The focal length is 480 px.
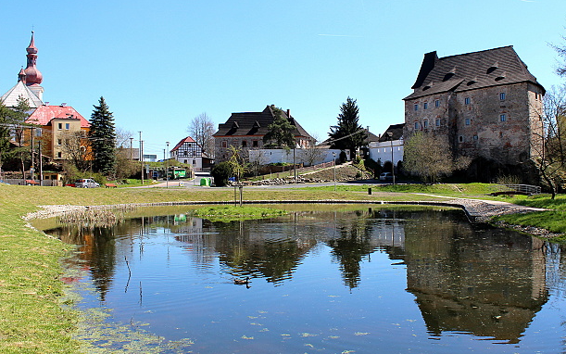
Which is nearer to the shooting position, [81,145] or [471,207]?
[471,207]

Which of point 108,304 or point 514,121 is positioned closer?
point 108,304

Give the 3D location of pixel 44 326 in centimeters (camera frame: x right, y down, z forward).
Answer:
(-390, 246, 809)

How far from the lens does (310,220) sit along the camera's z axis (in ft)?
95.3

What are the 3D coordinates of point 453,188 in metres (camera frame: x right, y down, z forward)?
(19.58, 1.33, 53.66)

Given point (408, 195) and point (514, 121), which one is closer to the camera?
point (408, 195)

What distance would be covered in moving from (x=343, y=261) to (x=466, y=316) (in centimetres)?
653

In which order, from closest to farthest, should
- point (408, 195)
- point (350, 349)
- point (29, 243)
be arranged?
point (350, 349)
point (29, 243)
point (408, 195)

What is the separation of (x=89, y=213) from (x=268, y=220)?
1109cm

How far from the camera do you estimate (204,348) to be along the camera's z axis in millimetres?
7824

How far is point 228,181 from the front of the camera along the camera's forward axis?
210 feet

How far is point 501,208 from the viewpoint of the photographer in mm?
30104

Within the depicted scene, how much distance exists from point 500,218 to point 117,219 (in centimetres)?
2250

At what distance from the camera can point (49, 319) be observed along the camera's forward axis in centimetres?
861

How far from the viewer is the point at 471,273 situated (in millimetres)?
13149

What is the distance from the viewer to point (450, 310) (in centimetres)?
980

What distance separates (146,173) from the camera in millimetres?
79803

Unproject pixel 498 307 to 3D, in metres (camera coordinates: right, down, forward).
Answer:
(4.60, 2.77, 9.96)

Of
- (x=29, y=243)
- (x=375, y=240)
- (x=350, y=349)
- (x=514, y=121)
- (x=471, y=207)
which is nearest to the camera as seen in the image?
(x=350, y=349)

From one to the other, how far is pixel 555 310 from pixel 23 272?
39.5 feet

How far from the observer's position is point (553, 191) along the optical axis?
99.9 ft

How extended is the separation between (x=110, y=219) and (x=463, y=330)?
2341cm

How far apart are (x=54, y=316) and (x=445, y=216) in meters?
26.5
